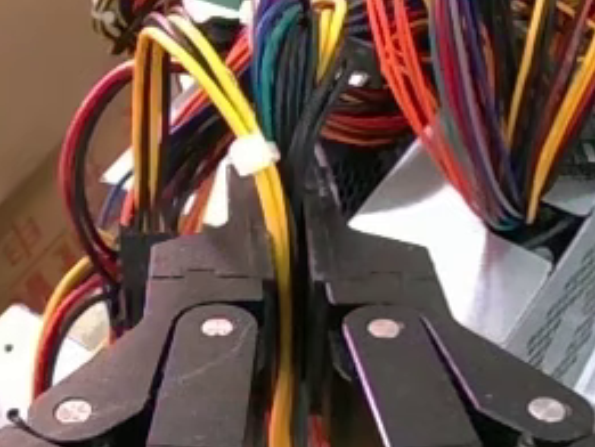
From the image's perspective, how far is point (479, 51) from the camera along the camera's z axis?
26.9 centimetres

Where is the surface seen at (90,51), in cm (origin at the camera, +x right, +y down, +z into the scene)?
(-10.6, -8.8, 49.8)

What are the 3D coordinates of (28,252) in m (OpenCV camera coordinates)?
(-0.141, 0.015, 0.509)

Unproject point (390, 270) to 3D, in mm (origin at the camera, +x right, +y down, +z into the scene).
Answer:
(12, 6, 132)

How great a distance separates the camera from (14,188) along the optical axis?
0.49 metres

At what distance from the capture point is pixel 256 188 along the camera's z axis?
14.6 cm

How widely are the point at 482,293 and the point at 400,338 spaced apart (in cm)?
19.6

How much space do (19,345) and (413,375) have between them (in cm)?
23.3

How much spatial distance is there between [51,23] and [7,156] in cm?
6.8

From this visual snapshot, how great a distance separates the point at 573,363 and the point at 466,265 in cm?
10.5

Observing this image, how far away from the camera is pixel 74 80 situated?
49.5 cm

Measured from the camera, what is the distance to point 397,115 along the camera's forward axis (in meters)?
0.34

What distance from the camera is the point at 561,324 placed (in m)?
0.35

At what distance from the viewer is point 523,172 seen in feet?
0.96

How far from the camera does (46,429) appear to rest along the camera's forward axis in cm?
9.9

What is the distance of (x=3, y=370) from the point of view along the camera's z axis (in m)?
0.31
